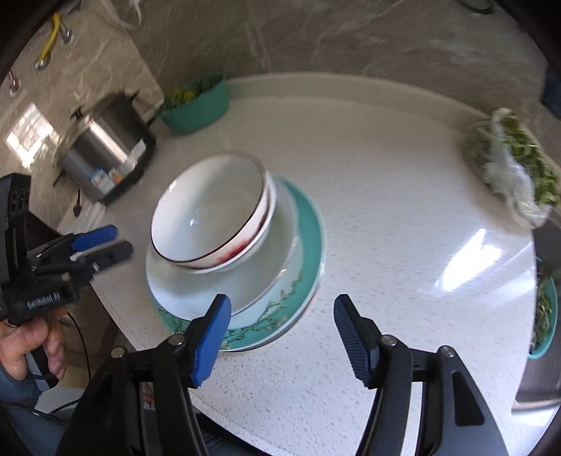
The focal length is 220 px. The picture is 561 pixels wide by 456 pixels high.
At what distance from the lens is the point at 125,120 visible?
311mm

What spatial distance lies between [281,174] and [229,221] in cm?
14.6

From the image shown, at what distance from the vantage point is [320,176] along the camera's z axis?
0.903 feet

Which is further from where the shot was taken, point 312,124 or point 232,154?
point 312,124

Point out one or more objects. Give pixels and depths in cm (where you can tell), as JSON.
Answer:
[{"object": "bowls", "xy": [207, 217], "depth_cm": 18.6}, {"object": "steel rice cooker", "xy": [105, 147]}, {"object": "teal plate", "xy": [309, 238]}]

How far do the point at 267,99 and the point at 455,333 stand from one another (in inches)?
21.84

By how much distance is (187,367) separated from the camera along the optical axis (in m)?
0.062

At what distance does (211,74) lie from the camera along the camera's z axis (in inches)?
16.37

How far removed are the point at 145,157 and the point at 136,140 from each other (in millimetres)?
48

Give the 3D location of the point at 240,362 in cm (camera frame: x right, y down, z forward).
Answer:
(-4.1, 12.0, 18.9)

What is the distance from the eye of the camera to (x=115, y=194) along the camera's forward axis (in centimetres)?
36.5

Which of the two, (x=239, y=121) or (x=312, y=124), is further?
(x=239, y=121)

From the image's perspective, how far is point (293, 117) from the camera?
1.186ft

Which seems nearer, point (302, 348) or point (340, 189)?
point (302, 348)

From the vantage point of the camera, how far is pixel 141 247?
0.965ft

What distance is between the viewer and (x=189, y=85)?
16.86 inches

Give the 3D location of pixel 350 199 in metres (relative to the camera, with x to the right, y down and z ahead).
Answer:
(0.085, -0.053, 0.248)

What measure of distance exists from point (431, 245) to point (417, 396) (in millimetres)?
162
